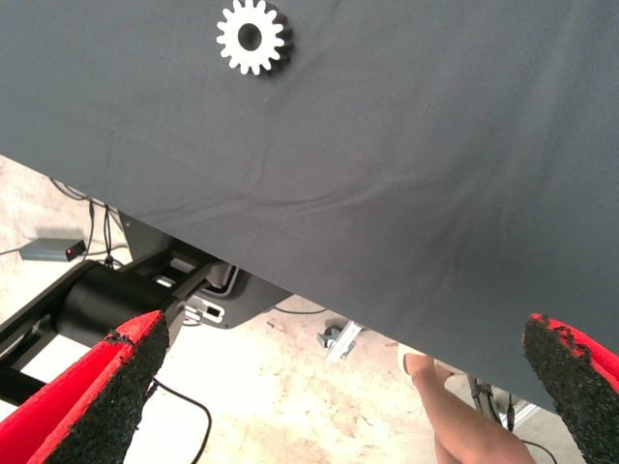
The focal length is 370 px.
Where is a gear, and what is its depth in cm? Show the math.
Pixel: (254, 43)
Edge pixels: (218, 37), (285, 37)
Size in pixels = 285 - 218 = 67 px
Physical size ≈ 4.0 cm
Distance from the camera = focal length · physical size / size in pixels = 370 · 4.0 / 67 = 22.1 cm
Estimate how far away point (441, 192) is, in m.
0.260
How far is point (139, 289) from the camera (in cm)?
60.2
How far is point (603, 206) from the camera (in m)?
0.244
